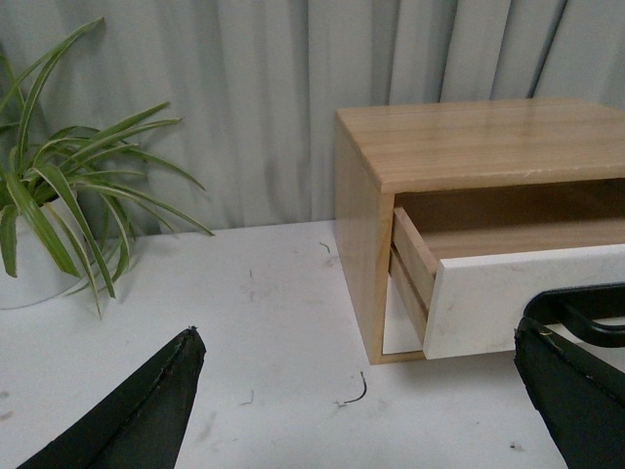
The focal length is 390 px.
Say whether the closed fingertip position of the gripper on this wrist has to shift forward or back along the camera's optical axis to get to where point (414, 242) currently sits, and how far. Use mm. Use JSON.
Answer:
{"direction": "forward", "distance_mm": 175}

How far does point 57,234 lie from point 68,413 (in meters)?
0.200

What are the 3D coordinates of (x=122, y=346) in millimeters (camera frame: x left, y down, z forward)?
(216, 121, 441)

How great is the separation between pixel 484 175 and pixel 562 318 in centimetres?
12.0

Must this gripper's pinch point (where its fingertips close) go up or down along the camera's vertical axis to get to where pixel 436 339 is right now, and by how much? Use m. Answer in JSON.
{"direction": "down", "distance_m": 0.043}

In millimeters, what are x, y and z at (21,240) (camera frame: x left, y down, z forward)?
(341, 1, 453)

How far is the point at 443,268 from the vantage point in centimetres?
22.5

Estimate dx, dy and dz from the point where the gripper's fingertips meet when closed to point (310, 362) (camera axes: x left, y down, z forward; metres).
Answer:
(0.011, 0.108, 0.312)

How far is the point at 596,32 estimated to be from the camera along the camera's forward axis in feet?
1.772

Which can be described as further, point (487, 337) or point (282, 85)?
point (282, 85)

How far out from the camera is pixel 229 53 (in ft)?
1.661

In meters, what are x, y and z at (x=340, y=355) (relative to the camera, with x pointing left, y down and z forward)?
(-0.030, 0.124, 0.420)

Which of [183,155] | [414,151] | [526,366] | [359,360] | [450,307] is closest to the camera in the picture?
[526,366]

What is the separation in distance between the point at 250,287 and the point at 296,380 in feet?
0.545

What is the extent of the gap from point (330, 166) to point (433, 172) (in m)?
0.308

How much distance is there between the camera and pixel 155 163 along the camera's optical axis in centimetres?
57.2

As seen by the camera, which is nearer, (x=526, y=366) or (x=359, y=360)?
(x=526, y=366)

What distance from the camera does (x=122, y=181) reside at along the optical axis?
0.573 meters

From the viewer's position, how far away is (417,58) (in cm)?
53.7

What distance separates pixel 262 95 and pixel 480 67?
1.015 ft

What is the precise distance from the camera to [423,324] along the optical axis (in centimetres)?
26.9

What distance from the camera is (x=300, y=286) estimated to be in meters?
0.524

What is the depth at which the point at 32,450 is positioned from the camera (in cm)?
33.8

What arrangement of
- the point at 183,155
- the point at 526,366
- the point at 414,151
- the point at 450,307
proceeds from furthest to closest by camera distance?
the point at 183,155, the point at 414,151, the point at 450,307, the point at 526,366

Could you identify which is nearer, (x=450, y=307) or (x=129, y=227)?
(x=450, y=307)

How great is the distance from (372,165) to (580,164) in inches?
6.67

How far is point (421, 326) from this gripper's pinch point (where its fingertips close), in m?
0.190
